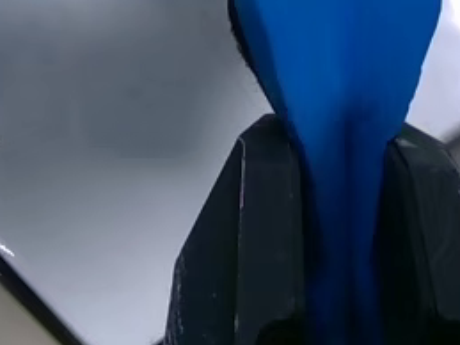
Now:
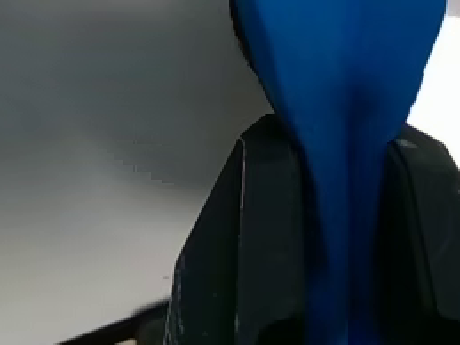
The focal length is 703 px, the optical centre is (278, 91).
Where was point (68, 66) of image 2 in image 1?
out of view
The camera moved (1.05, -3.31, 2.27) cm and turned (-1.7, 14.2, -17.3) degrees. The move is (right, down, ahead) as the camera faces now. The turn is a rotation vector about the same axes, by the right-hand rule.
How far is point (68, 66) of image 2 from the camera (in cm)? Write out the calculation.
In image 1: out of view, so can't triangulate
Estimated depth ≈ 12.8 cm
